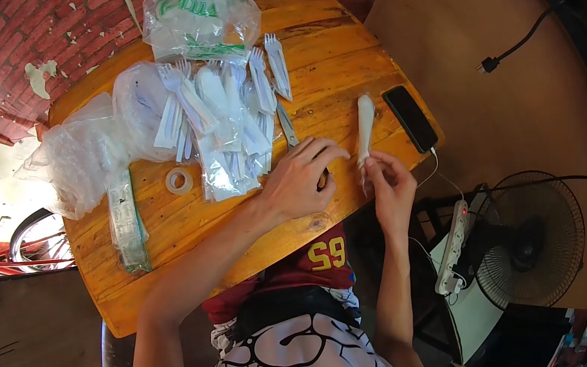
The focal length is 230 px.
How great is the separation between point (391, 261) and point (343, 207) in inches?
5.02

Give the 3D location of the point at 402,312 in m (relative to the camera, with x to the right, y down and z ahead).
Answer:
(0.198, 0.229, 0.331)

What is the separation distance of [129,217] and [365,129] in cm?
44.1

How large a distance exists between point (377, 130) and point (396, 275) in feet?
0.928

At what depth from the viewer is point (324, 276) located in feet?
1.650

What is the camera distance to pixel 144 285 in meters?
0.303

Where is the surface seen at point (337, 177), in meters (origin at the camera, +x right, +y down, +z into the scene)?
(0.079, -0.010, 0.407)

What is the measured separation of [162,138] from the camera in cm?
30.2

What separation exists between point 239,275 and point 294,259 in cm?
21.0

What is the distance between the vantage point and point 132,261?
12.06 inches

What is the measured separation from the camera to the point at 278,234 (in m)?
0.370

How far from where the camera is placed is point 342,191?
1.324 feet

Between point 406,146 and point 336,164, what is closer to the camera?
point 336,164

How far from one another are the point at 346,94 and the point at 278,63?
0.151m

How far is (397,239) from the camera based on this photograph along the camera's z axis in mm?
330

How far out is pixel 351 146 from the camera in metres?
0.425

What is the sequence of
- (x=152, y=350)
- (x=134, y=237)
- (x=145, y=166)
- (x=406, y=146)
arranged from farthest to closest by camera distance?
(x=406, y=146)
(x=145, y=166)
(x=134, y=237)
(x=152, y=350)

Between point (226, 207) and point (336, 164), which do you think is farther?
point (336, 164)

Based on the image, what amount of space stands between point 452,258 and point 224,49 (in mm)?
749

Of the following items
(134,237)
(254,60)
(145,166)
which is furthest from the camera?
(254,60)

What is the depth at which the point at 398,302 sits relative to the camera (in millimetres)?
332

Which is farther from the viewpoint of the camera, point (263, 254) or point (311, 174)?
point (263, 254)

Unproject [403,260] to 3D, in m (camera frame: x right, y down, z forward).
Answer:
(0.183, 0.125, 0.333)
